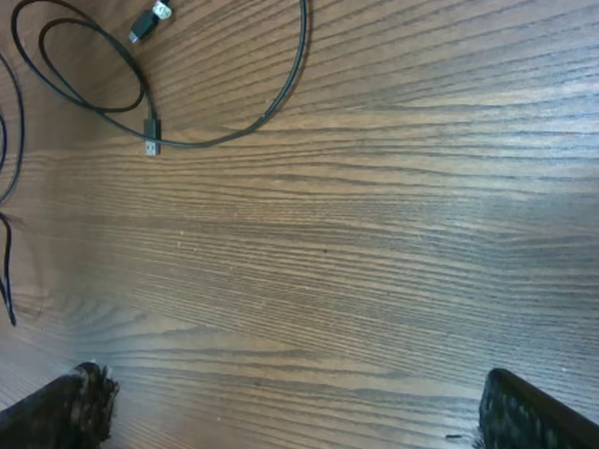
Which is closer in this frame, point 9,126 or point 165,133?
point 165,133

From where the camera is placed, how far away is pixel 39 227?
20.59 inches

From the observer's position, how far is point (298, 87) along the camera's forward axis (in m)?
0.30

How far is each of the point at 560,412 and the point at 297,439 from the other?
29.8 centimetres

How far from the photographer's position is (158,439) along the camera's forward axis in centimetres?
44.0

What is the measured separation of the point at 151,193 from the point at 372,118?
0.716ft

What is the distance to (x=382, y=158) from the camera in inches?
10.56

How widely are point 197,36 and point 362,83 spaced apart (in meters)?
0.15

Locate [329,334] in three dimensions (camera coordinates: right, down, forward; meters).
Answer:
(0.020, 0.075, 0.307)

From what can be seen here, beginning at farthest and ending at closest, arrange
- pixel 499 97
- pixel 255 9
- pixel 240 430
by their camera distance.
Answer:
pixel 240 430 → pixel 255 9 → pixel 499 97

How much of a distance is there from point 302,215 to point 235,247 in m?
0.07

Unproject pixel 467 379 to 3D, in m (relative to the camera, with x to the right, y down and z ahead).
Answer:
(0.096, 0.088, 0.255)

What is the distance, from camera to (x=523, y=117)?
0.22 m

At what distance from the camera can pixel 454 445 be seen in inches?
10.44

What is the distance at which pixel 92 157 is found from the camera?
44.3cm

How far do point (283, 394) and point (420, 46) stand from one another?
0.840 feet

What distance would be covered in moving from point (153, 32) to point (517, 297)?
335mm

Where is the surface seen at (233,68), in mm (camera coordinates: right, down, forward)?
(-47, -113, 325)

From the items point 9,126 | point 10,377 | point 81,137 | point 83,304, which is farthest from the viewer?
point 10,377

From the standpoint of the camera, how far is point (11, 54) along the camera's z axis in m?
0.51

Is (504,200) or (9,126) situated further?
(9,126)

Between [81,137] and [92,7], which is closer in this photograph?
[92,7]

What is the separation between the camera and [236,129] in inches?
13.04
